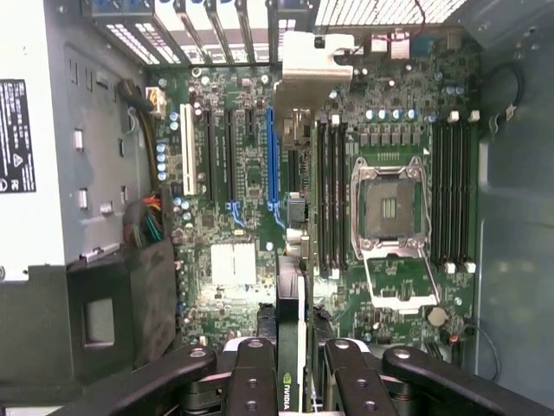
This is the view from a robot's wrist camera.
Find the depth of pixel (19, 83). A rough figure will do.
Answer: 19 centimetres
How far is pixel (22, 263) from where the picture was taken? A rough figure will do.
Answer: 20 centimetres
Do you think pixel (143, 106) or pixel (338, 178) is closer to the camera?
Answer: pixel (143, 106)
Tell me the distance from the camera to pixel (368, 265). A rough figure will do.
Answer: 35 centimetres
I want to know how far pixel (479, 167) is from the camera. A rough figure will do.
Answer: 34 centimetres
